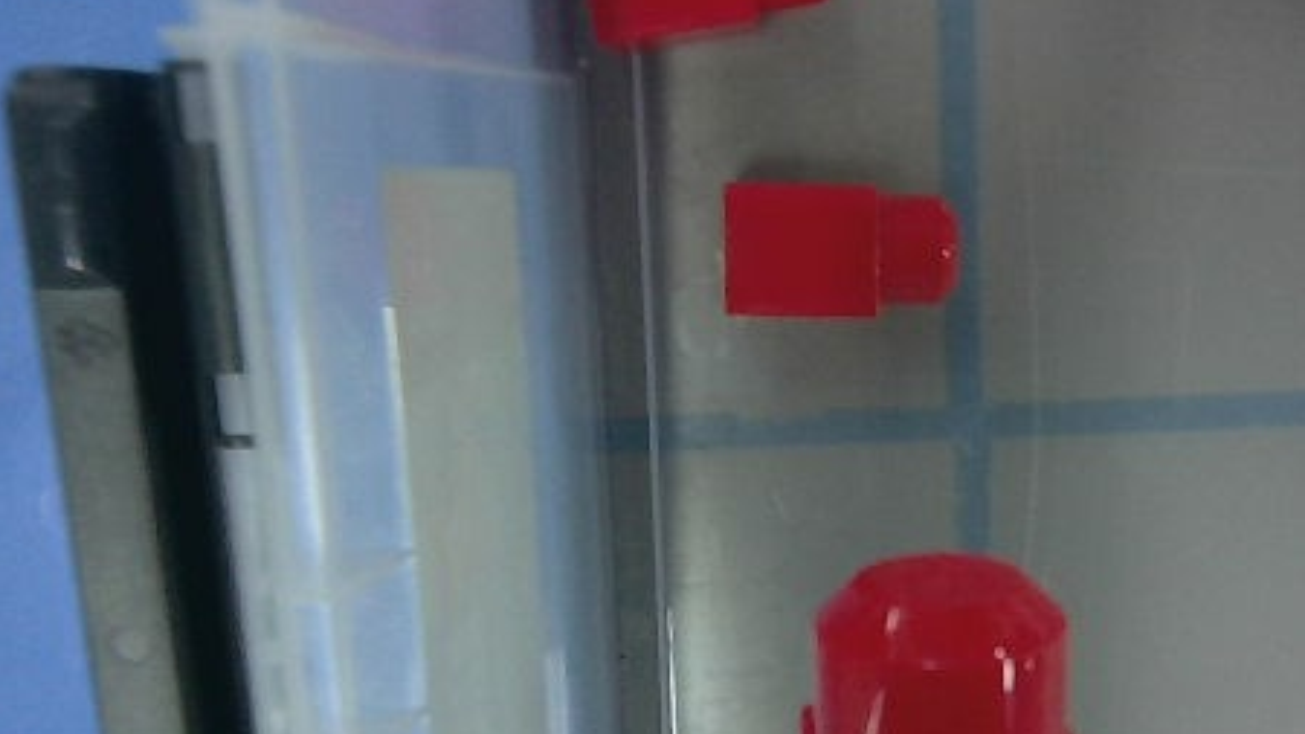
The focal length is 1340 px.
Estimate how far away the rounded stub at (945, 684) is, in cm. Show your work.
Physical size ≈ 2.5 cm
Endpoints: (819, 684), (1065, 684)
Size in the image = 1065 − 819 = 246 px
Distance from the camera = focal length × physical size / size in the image = 1340 × 2.5 / 246 = 13.6 cm
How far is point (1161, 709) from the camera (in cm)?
39.2
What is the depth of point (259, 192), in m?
0.182
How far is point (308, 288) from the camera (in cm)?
18.8
